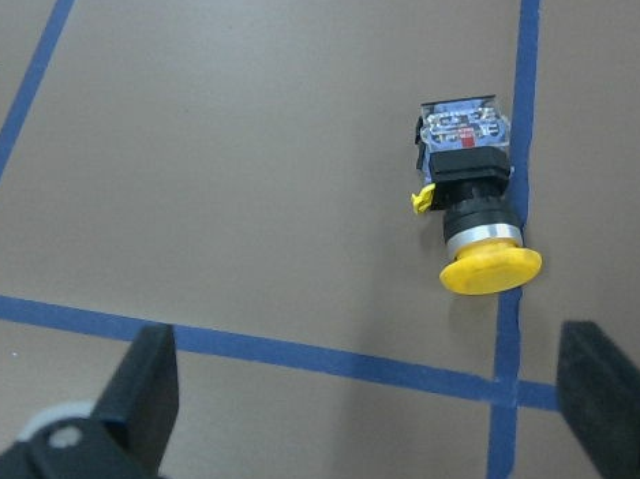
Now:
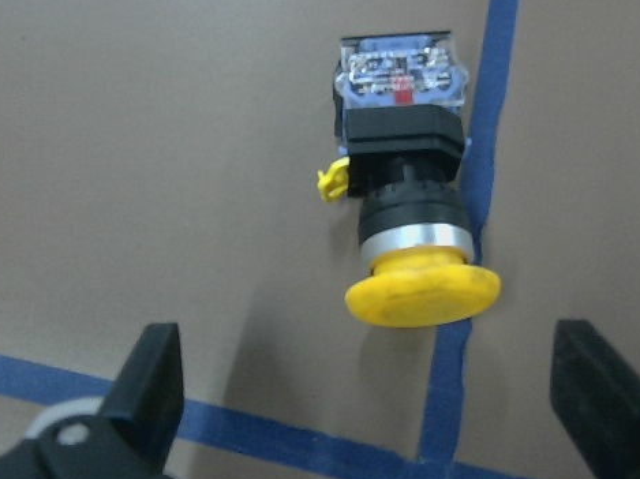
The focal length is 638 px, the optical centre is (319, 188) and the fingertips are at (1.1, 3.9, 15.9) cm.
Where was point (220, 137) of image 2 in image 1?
[335, 173]
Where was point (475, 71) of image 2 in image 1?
[510, 117]
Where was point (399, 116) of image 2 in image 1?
[466, 155]
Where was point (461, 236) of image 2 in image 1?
[513, 231]
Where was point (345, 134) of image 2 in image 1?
[429, 168]
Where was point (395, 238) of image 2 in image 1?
[471, 235]
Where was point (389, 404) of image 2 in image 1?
[471, 345]
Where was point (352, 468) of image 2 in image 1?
[451, 387]
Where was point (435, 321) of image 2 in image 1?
[499, 288]
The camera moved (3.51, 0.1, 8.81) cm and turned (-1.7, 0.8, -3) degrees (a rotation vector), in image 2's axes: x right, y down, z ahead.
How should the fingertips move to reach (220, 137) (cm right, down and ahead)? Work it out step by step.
In image 1: (335, 173)
Lens distortion: small
Corrected for the turn = (335, 173) rotated by (1.7, -0.8, 3) degrees = (327, 155)
Parallax in x = 327 − 220 = 107 px
Pixels from centre = 327 − 319 = 8 px
Depth = (focal length × move right − pixels from centre × move ahead) ÷ parallax = (638 × 3.51 − 8 × 8.81) ÷ 107 = (2239.38 − 70.48) ÷ 107 = 2168.9 ÷ 107 = 20.3 cm
Right of the camera = (x − centre x) × depth ÷ focal length = (220 − 319) × 20.3 ÷ 638 = -3.1 cm
Down from the camera = (y − centre y) × depth ÷ focal length = (137 − 188) × 20.3 ÷ 638 = -1.6 cm
From the fingertips = (right, down, depth) − fingertips = (-3.1, -1.6, 20.3) − (1.1, 3.9, 15.9) = (-4.2, -5.5, 4.4) cm
Between the fingers? no
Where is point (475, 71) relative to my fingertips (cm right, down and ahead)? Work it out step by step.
In image 1: (510, 117)
Lens distortion: small
Corrected for the turn = (510, 117) rotated by (1.7, -0.8, 3) degrees = (505, 108)
Parallax in y = 108 − 71 = 37 px
Pixels from centre = 108 − 188 = -80 px
Depth = (focal length × move down − pixels from centre × move ahead) ÷ parallax = (638 × 0.1 − (-80) × 8.81) ÷ 37 = (63.8 − (-704.8)) ÷ 37 = 768.6 ÷ 37 = 20.8 cm
Right of the camera = (x − centre x) × depth ÷ focal length = (475 − 319) × 20.8 ÷ 638 = 5.1 cm
Down from the camera = (y − centre y) × depth ÷ focal length = (71 − 188) × 20.8 ÷ 638 = -3.8 cm
From the fingertips = (right, down, depth) − fingertips = (5.1, -3.8, 20.8) − (1.1, 3.9, 15.9) = (4.0, -7.7, 4.9) cm
Between the fingers? no
